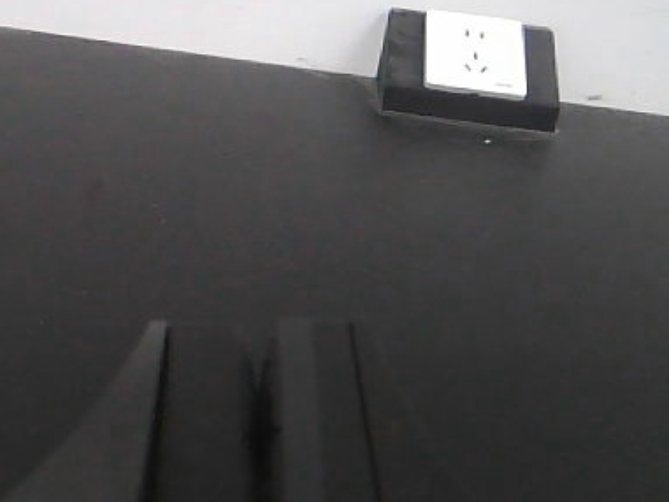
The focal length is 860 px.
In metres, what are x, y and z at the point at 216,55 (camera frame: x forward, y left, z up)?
(0.799, 0.110, 0.184)

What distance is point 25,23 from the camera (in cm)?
77.7

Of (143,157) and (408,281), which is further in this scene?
(143,157)

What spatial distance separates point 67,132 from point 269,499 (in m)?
0.55

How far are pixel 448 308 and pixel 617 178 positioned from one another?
269 millimetres

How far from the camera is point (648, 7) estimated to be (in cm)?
79.1

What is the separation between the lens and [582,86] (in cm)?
82.8

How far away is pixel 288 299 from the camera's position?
1.513 feet

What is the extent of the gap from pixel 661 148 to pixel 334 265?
0.39 metres

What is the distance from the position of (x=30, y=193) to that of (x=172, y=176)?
0.313 feet

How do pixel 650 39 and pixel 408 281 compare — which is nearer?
pixel 408 281

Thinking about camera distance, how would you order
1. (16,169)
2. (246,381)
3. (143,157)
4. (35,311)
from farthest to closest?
(143,157)
(16,169)
(35,311)
(246,381)

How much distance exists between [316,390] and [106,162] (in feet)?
1.63

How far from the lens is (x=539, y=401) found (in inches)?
16.67

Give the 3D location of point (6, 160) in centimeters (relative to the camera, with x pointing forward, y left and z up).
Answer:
(54.3, 21.1, 5.7)

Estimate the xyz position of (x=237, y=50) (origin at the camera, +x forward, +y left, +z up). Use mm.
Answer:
(799, 90, 188)

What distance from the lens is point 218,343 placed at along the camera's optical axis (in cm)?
11.0

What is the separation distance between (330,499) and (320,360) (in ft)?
0.08

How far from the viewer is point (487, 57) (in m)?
0.75

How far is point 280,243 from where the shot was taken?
20.14 inches

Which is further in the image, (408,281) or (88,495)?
(408,281)

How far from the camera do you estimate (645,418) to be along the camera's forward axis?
42.5 cm

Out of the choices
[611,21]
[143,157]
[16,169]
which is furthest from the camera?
[611,21]
